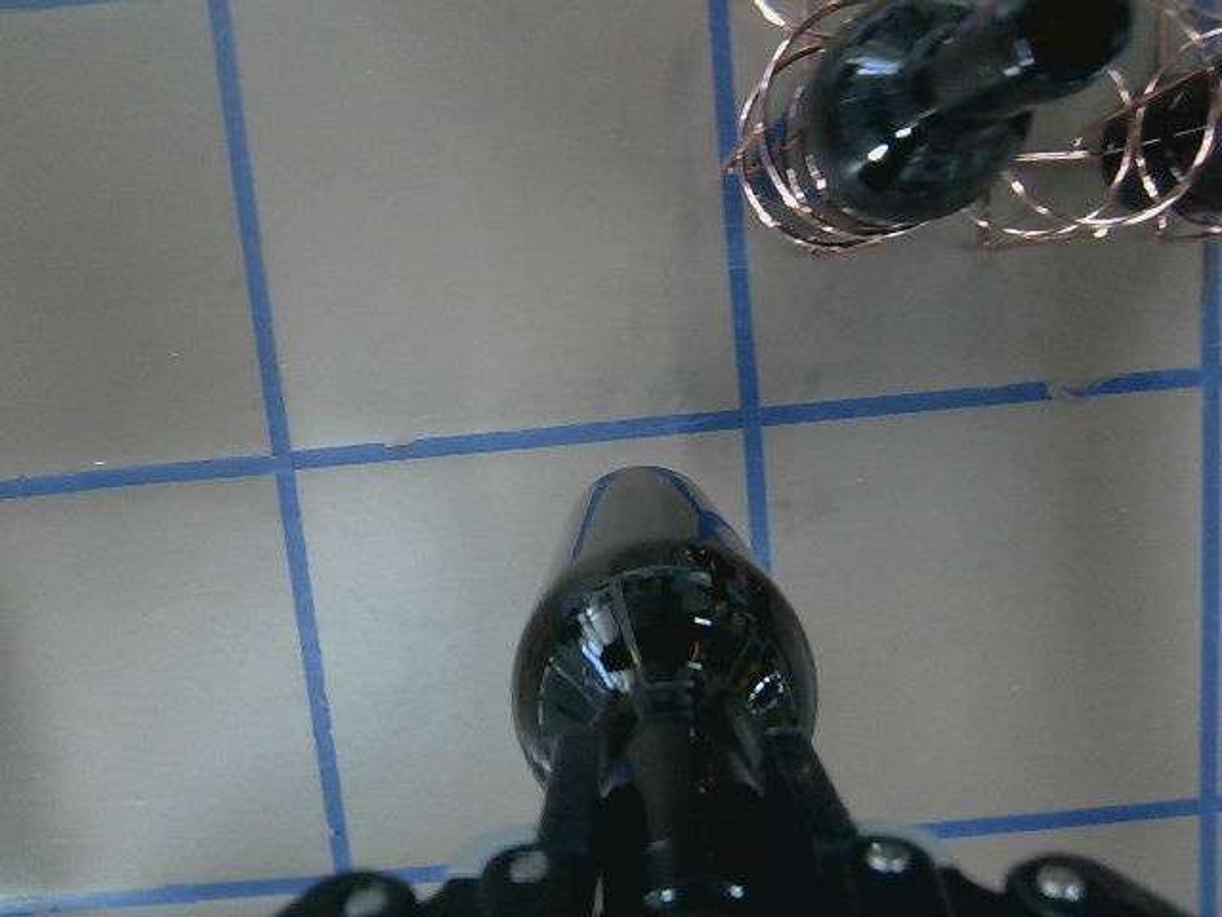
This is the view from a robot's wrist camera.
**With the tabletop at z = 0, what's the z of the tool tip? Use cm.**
30.5

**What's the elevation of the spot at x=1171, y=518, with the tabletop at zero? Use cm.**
0.0

